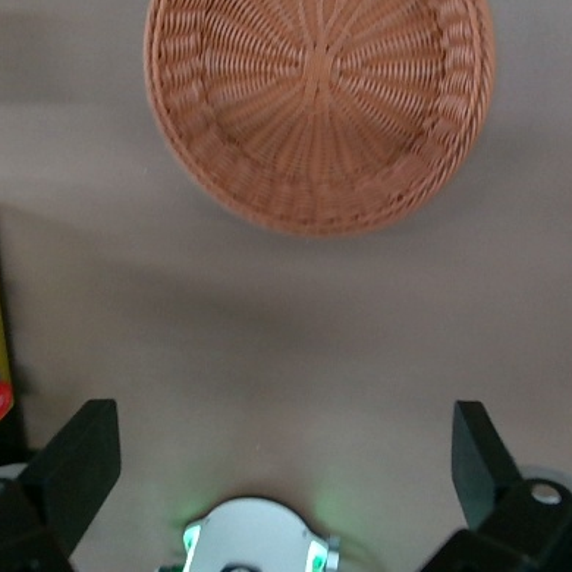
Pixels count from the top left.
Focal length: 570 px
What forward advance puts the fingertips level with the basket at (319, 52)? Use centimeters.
Around 38.0 cm.
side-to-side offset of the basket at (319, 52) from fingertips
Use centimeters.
Right 0.2 cm.
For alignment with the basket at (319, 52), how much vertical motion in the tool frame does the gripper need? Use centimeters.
Up 15.0 cm.
